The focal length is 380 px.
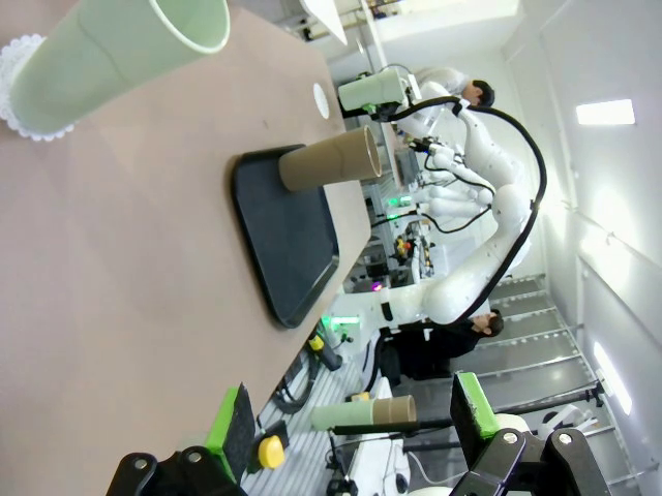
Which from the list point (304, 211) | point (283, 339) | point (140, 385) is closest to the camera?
point (140, 385)

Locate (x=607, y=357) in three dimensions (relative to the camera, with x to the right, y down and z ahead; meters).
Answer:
(2.574, 0.958, 2.755)

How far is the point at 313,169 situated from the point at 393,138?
194.4 centimetres

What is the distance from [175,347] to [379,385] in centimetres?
107.8

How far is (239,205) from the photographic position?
0.471 m

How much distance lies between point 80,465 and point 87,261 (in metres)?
0.158

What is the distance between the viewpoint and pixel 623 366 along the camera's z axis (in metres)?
2.455

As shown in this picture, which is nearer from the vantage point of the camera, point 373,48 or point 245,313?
point 245,313

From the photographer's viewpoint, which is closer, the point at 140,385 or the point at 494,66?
the point at 140,385

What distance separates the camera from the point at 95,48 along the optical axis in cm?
15.6

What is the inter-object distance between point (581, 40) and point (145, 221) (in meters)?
3.370

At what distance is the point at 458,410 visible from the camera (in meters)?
0.116

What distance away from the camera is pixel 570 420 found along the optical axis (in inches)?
44.36

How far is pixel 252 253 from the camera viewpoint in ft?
1.602

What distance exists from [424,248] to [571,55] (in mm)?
2208

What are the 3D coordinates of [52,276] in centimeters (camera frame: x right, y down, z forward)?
(-20.2, 1.6, 22.1)

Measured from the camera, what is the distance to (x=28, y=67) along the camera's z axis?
171 millimetres

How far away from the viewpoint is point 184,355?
0.342m

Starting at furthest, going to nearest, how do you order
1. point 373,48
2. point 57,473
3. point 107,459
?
point 373,48
point 107,459
point 57,473

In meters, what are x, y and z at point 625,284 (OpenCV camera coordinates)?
(2.378, 0.247, 2.390)

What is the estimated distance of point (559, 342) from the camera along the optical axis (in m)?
3.711

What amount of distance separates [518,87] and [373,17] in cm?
211.5

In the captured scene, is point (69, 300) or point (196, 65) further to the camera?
point (196, 65)
